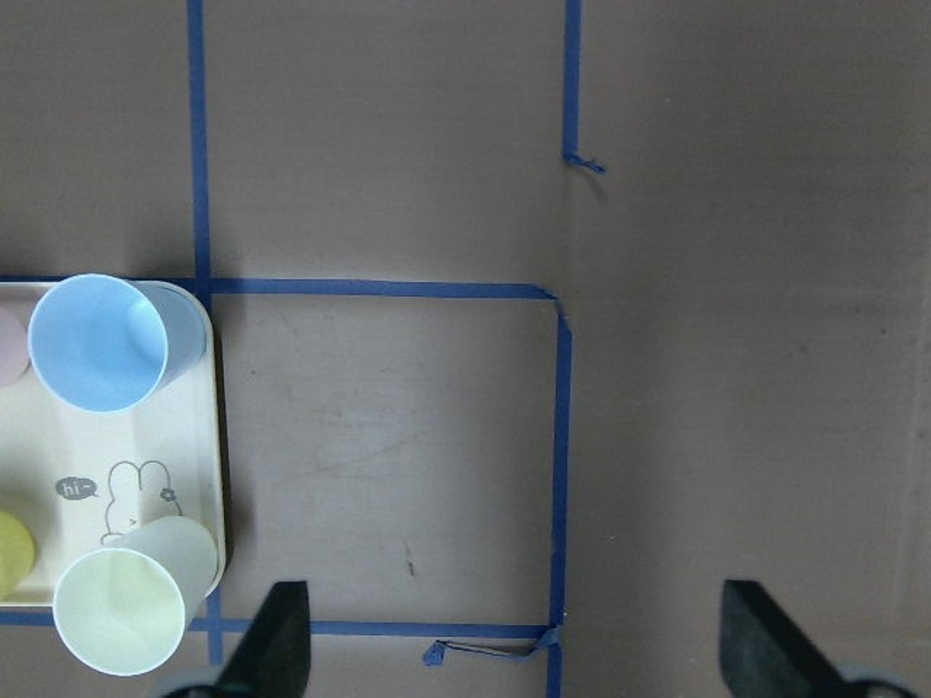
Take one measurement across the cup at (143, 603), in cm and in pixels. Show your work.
Real span ~ 7.6 cm
Opposite edges: (113, 542), (170, 655)
Span in the image = sqrt((170 - 113)**2 + (655 - 542)**2) = 127 px
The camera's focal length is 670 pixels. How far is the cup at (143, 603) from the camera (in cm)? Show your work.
Distance = focal length * real span / span in the image = 670 * 7.6 / 127 = 40.1 cm
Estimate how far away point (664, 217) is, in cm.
43.4
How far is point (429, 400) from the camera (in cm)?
44.9
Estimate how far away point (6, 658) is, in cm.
47.4
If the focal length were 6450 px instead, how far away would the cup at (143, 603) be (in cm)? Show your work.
Distance = focal length * real span / span in the image = 6450 * 7.6 / 127 = 386.0 cm
